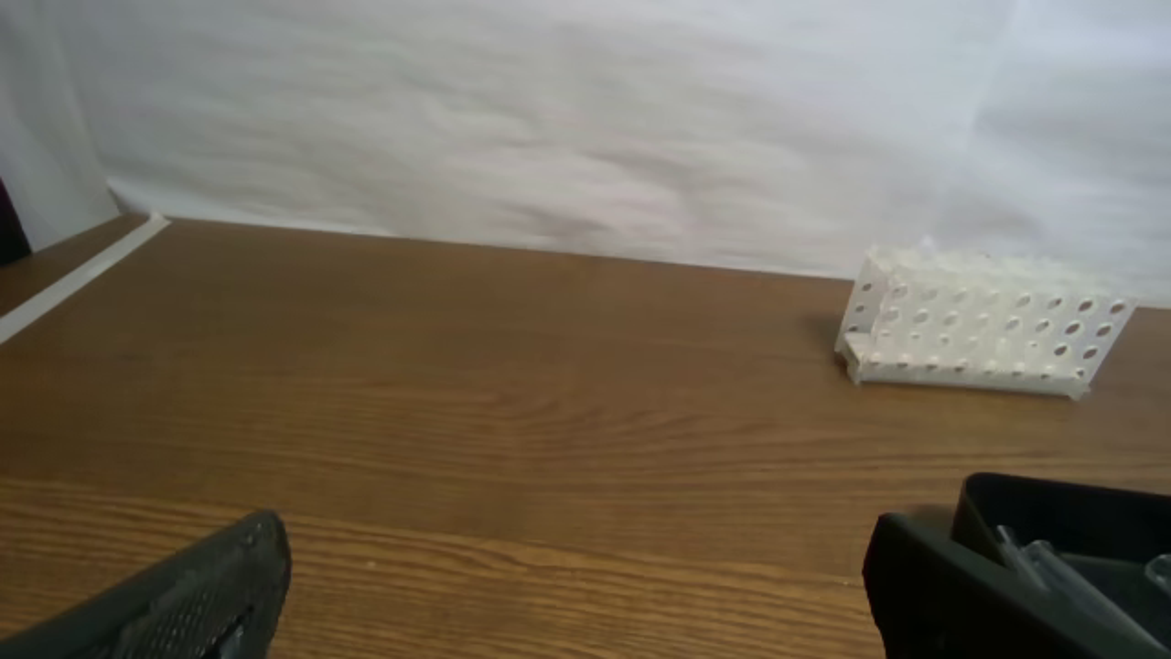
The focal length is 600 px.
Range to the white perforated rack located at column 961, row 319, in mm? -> I'd say 436 mm.
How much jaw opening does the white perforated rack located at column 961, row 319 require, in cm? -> The white perforated rack located at column 961, row 319: about 9.9 cm.
